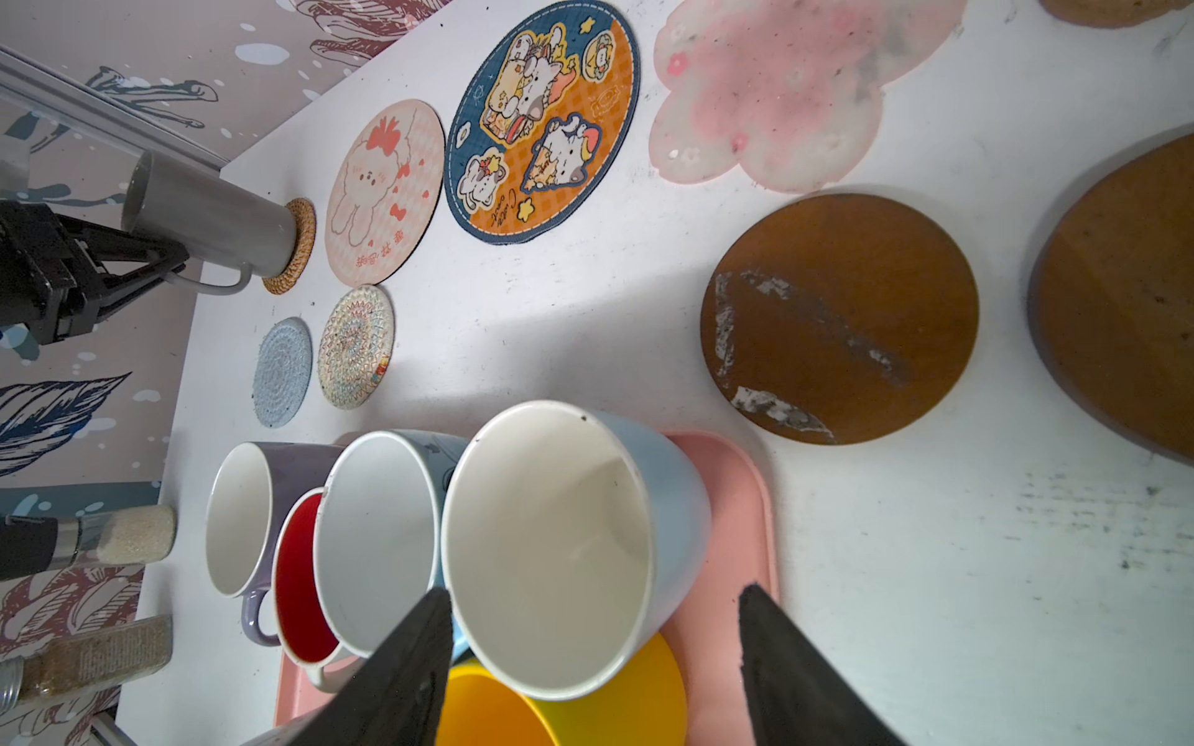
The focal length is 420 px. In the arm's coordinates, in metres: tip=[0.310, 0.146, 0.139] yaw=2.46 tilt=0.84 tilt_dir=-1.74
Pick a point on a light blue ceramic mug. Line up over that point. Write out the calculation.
Light blue ceramic mug: pixel (675, 510)
Where the gripper would land: (635, 587)
Gap right in the picture ≈ 0.007 m
Gap up in the picture ≈ 0.018 m
Picture right, in the arm's axes = (cos(yaw), sin(yaw)) = (cos(2.46), sin(2.46)) = (-0.777, 0.630)
Picture up, in the arm's axes = (-sin(yaw), cos(yaw)) = (-0.630, -0.777)
Move = gap right × picture right + gap up × picture up = 0.007 × (-0.777, 0.630) + 0.018 × (-0.630, -0.777) = (-0.017, -0.010) m
Target = tip + move = (0.310, 0.146) + (-0.017, -0.010) = (0.293, 0.136) m
Distance to move = √((-0.017)² + (-0.010)²) = 0.01972 m
Already lined up (within 0.02 m)? 0.01972 < 0.02, so yes
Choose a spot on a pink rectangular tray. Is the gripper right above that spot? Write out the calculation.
Pink rectangular tray: pixel (738, 515)
Where the gripper would land: (635, 587)
Gap right in the picture ≈ 0.010 m
Gap up in the picture ≈ 0.012 m
Picture right, in the arm's axes = (cos(yaw), sin(yaw)) = (cos(2.46), sin(2.46)) = (-0.777, 0.630)
Picture up, in the arm's axes = (-sin(yaw), cos(yaw)) = (-0.630, -0.777)
Move = gap right × picture right + gap up × picture up = 0.010 × (-0.777, 0.630) + 0.012 × (-0.630, -0.777) = (-0.015, -0.003) m
Target = tip + move = (0.310, 0.146) + (-0.015, -0.003) = (0.295, 0.143) m
Distance to move = √((-0.015)² + (-0.003)²) = 0.015 m
Lined up (within 0.02 m)? 0.015 < 0.02, so yes
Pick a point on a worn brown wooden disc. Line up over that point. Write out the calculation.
Worn brown wooden disc: pixel (840, 317)
Where the gripper would land: (635, 587)
Gap right in the picture ≈ 0.061 m
Gap up in the picture ≈ 0.093 m
Picture right, in the arm's axes = (cos(yaw), sin(yaw)) = (cos(2.46), sin(2.46)) = (-0.777, 0.630)
Picture up, in the arm's axes = (-sin(yaw), cos(yaw)) = (-0.630, -0.777)
Move = gap right × picture right + gap up × picture up = 0.061 × (-0.777, 0.630) + 0.093 × (-0.630, -0.777) = (-0.106, -0.034) m
Target = tip + move = (0.310, 0.146) + (-0.106, -0.034) = (0.204, 0.112) m
Distance to move = √((-0.106)² + (-0.034)²) = 0.111 m
Already lined up (within 0.02 m)? 0.111 ≥ 0.02, so no
